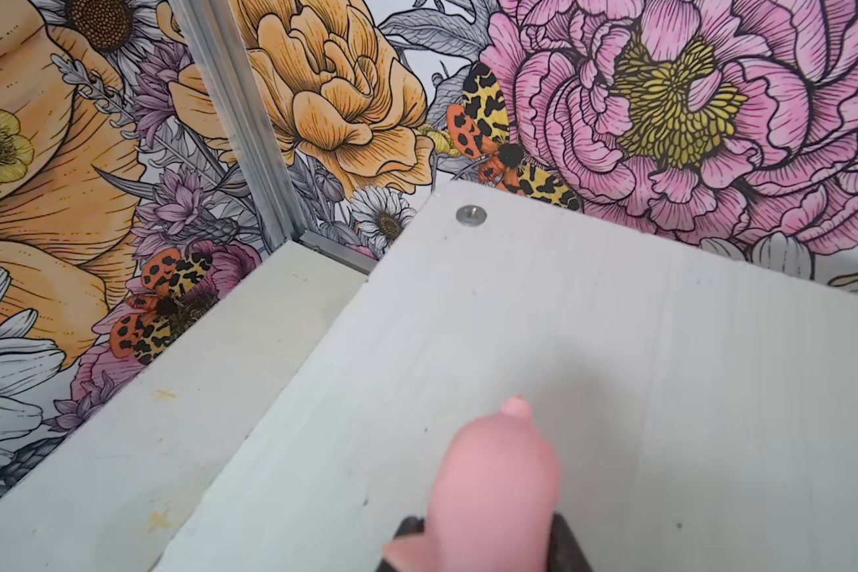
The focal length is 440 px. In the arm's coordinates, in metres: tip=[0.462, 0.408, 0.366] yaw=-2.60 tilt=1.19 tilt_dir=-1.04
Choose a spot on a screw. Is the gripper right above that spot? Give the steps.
Screw: pixel (472, 215)
Spot straight below the gripper: (475, 551)
Offset right in the picture ~ -0.001 m
Offset up in the picture ~ 0.111 m
Picture right, in the arm's axes = (cos(yaw), sin(yaw)) = (cos(-2.60), sin(-2.60)) = (-0.857, -0.516)
Picture up, in the arm's axes = (-sin(yaw), cos(yaw)) = (0.516, -0.857)
Move = offset right * picture right + offset up * picture up = -0.001 * (-0.857, -0.516) + 0.111 * (0.516, -0.857) = (0.058, -0.095) m
Target = tip + move = (0.462, 0.408) + (0.058, -0.095) = (0.520, 0.313) m
Length of the move = sqrt(0.058**2 + (-0.095)**2) = 0.111 m
Lined up (within 0.02 m)? 0.111 >= 0.02, so no
